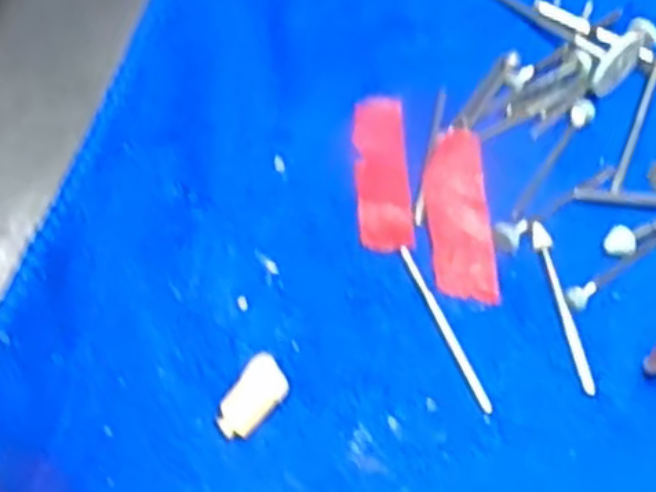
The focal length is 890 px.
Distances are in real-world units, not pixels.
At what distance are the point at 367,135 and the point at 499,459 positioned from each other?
0.089m

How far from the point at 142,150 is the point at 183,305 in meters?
0.046

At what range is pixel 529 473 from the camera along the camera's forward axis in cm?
21.1

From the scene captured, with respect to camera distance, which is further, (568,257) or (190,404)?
(568,257)

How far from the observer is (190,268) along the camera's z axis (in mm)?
220

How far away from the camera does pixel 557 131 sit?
9.88 inches

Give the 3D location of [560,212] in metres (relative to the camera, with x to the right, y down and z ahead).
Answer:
(0.058, -0.009, 0.239)

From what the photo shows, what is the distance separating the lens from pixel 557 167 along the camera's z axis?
246 mm

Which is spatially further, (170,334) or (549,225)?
(549,225)

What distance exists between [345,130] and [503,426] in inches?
3.40

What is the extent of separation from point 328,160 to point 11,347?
9.6 centimetres

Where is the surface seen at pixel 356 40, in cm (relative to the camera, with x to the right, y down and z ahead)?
(0.8, -6.0, 26.0)

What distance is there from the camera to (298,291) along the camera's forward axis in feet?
0.732

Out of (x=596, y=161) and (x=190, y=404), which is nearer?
(x=190, y=404)

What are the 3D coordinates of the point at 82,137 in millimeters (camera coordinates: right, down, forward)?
(-67, -30, 235)

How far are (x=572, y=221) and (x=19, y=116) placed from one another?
5.86 inches

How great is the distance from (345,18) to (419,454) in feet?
0.415

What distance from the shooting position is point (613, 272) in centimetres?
23.5

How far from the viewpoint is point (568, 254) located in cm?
23.5

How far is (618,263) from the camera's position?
236 millimetres

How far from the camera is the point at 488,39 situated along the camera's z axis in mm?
263
